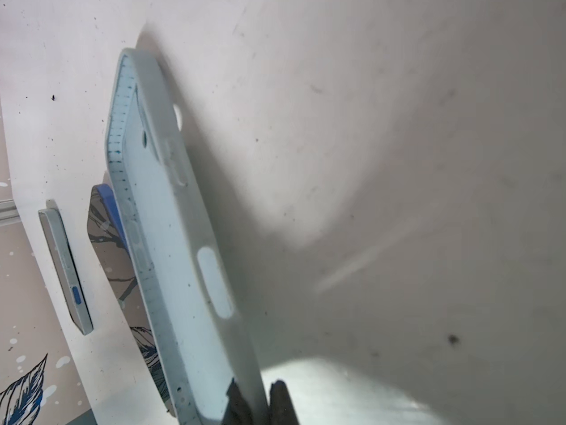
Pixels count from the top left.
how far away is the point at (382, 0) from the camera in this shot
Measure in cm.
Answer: 6.4 cm
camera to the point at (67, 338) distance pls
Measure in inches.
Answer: 21.9 in
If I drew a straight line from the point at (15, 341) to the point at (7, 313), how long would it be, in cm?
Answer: 5.9 cm
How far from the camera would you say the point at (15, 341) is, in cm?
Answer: 58.2 cm
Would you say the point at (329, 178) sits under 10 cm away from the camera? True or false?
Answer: True
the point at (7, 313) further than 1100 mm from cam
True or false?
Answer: False
